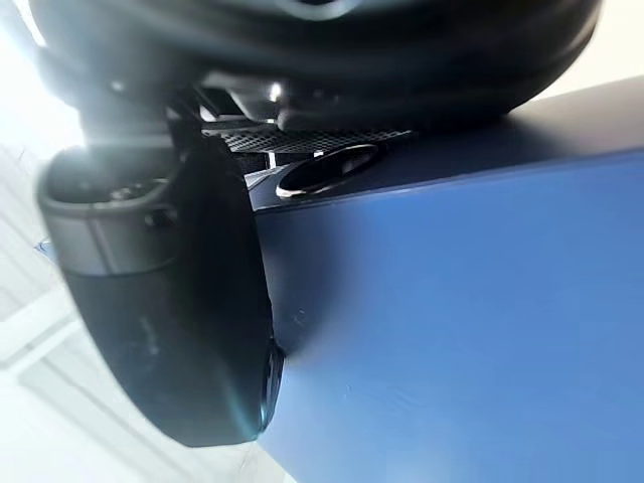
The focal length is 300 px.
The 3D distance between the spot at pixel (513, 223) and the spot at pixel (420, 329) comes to 30 mm.
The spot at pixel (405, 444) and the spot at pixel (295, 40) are 98 mm apart.
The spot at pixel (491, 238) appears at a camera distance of 49 mm.
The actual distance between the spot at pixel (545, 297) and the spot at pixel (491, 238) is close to 13 mm.
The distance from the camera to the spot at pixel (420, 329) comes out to 65 mm.
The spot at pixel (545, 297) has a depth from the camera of 49 mm.
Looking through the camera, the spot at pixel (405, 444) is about 85 mm away.
